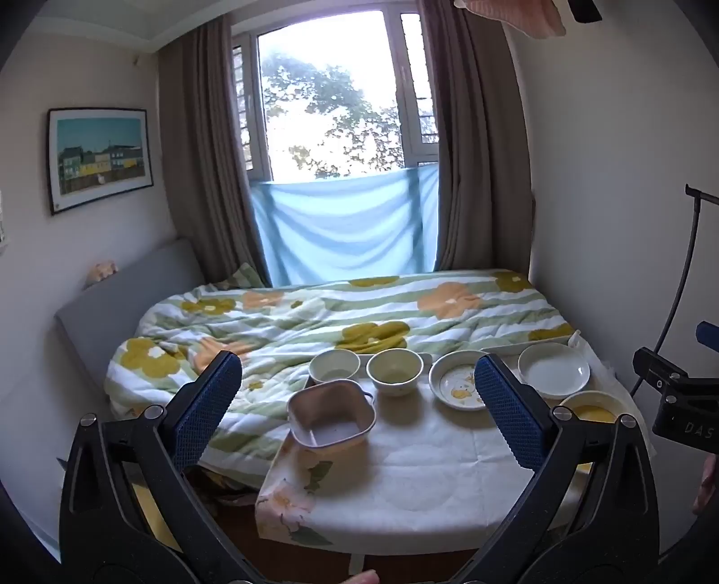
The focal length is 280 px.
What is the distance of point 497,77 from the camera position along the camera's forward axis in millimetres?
1113

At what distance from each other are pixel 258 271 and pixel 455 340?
1366mm

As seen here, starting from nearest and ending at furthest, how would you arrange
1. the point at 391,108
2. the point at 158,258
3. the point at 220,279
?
the point at 158,258 → the point at 391,108 → the point at 220,279

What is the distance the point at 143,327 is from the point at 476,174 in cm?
188.6

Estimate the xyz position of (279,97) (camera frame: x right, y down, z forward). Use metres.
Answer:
(-0.551, -1.223, 1.557)

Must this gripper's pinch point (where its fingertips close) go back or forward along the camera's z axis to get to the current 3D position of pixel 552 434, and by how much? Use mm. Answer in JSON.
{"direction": "back", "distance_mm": 73}

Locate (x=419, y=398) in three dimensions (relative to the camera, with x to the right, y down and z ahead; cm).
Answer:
(12.3, 25.7, 53.6)

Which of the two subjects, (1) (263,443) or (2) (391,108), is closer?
(1) (263,443)

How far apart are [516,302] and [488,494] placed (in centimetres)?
100.8

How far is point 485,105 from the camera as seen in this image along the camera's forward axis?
121.0cm

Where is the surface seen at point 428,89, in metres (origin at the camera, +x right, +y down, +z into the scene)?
(0.420, -1.156, 1.394)

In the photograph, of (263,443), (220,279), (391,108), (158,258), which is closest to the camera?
(263,443)

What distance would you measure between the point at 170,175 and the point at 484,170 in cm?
206.6

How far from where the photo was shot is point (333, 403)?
0.522 meters

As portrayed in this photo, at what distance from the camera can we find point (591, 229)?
0.818m

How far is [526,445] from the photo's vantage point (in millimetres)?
66

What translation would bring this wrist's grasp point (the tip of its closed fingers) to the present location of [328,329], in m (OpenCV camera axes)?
(-0.134, 0.191, 1.029)

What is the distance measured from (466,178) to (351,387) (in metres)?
1.288

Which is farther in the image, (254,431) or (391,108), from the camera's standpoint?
(391,108)

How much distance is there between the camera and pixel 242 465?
613mm

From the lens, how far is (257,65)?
1444 mm

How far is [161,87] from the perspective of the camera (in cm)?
137.3

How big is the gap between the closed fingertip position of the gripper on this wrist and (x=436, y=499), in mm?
364

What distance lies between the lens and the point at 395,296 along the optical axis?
4.361 feet

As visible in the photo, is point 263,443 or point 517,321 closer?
point 263,443

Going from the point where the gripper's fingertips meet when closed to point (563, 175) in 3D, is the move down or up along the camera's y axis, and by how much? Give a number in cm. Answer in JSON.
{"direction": "up", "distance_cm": 49.8}

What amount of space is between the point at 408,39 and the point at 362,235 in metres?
1.362
